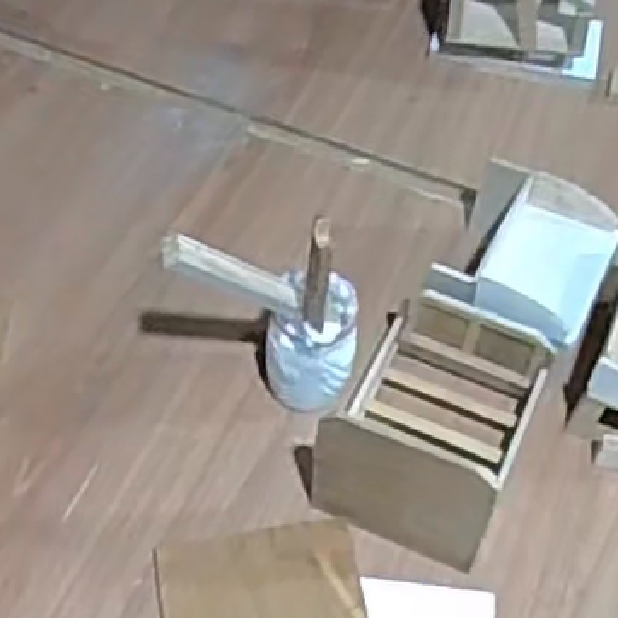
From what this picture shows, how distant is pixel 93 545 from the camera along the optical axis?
2.481 feet

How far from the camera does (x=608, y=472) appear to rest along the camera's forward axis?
801mm

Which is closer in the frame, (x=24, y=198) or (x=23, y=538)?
(x=23, y=538)

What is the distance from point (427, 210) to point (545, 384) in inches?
7.74

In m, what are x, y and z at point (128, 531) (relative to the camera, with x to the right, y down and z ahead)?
(-0.124, 0.154, 0.765)

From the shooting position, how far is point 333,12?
1.09 m

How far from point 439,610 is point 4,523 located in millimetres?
300

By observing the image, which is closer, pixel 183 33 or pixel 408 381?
pixel 408 381

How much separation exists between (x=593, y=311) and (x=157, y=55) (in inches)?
18.32

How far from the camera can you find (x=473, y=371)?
0.83 m

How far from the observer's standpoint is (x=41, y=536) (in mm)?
754

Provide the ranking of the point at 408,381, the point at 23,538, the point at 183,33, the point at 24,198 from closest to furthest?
1. the point at 23,538
2. the point at 408,381
3. the point at 24,198
4. the point at 183,33

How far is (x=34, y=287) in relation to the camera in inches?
34.93

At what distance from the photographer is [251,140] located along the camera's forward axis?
0.99m

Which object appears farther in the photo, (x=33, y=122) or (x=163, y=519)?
(x=33, y=122)

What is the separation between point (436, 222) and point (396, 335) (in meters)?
0.14

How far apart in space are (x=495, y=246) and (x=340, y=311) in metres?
0.14

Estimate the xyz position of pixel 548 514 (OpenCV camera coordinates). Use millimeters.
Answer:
(169, 145, 783)

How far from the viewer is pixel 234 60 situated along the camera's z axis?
1.04 m

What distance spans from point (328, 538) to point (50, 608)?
0.621 ft

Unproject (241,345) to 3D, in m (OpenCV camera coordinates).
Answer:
(-0.053, 0.029, 0.872)

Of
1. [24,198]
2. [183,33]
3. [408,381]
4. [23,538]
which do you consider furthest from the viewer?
[183,33]

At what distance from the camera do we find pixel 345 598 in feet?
2.38
